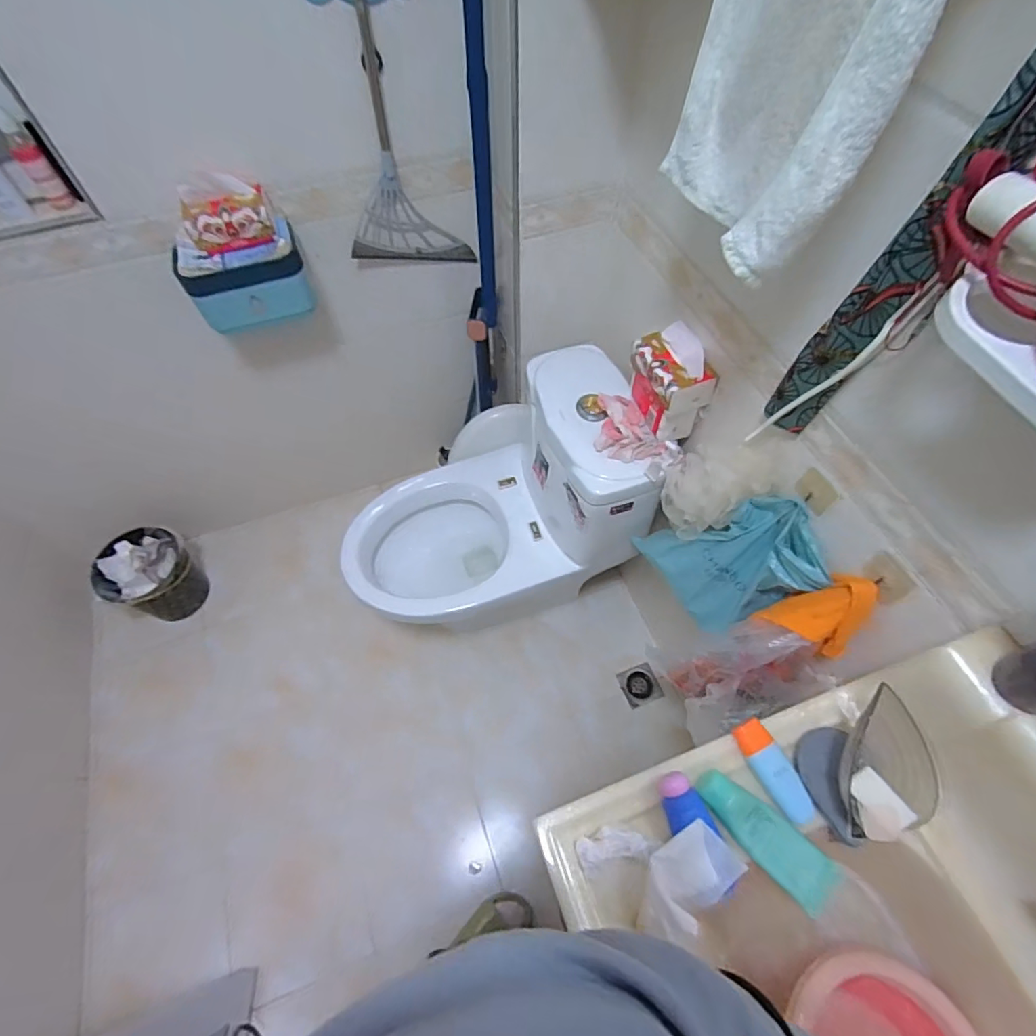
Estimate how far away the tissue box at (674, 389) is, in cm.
95.0
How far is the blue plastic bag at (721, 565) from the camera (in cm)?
89.9
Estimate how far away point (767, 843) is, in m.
0.55
